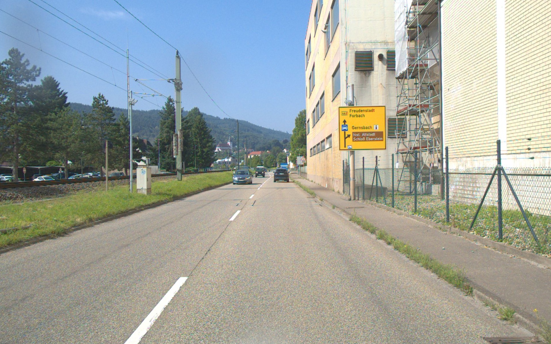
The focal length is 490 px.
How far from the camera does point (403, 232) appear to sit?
11.5m

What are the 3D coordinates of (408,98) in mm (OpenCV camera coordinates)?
(6760, -3562, 24908)

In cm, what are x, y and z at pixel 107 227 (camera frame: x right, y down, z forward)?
(-467, 147, 1373)

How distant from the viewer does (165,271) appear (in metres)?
7.71

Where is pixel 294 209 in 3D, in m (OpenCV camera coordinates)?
(0.77, 1.43, 19.71)

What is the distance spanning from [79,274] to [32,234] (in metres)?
4.01

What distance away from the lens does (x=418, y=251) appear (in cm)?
876

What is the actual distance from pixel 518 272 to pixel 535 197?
537cm

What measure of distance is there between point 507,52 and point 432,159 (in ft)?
38.7

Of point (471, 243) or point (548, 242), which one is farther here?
point (471, 243)

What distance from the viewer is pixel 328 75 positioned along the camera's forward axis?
3586 centimetres

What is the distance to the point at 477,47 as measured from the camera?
581 inches

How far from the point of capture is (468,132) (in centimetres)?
1561

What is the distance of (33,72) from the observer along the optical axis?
4928 cm

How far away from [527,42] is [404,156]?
16461 millimetres

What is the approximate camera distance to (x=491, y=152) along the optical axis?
1395cm

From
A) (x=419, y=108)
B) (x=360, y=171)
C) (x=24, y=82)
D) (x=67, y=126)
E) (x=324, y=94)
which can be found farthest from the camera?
(x=67, y=126)

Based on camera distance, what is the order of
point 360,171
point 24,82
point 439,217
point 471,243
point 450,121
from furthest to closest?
point 24,82
point 360,171
point 450,121
point 439,217
point 471,243

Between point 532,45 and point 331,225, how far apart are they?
6.78 metres

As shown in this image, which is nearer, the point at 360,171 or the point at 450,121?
the point at 450,121

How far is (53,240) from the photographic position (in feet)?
36.2

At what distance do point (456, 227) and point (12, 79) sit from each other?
161 ft
